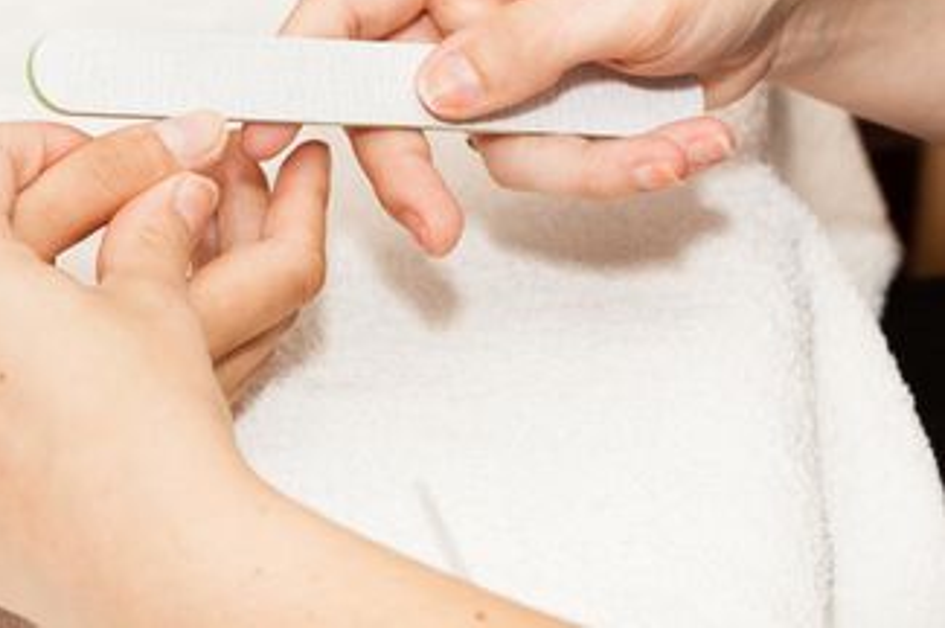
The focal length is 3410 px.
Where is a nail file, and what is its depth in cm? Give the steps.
Location: (321, 82)
Edges: (30, 65), (705, 106)
Size in pixels = √((705 - 30)² + (106 - 65)²) = 676 px
Physical size ≈ 16.8 cm
Distance from the camera = focal length · physical size / size in pixels = 3410 · 16.8 / 676 = 84.7 cm
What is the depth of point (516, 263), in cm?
89.1
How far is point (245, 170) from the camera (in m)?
0.873
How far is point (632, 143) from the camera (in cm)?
85.3
